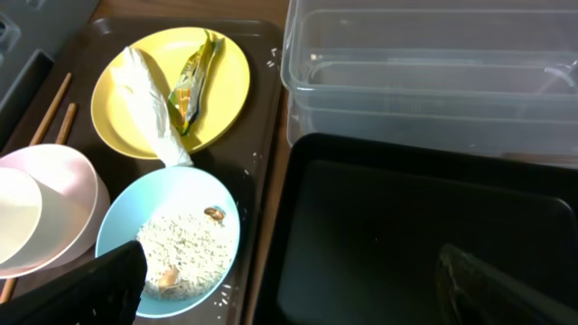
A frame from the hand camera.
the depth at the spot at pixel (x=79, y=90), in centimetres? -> around 36.7 cm
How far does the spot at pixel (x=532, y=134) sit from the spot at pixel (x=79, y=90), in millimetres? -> around 489 mm
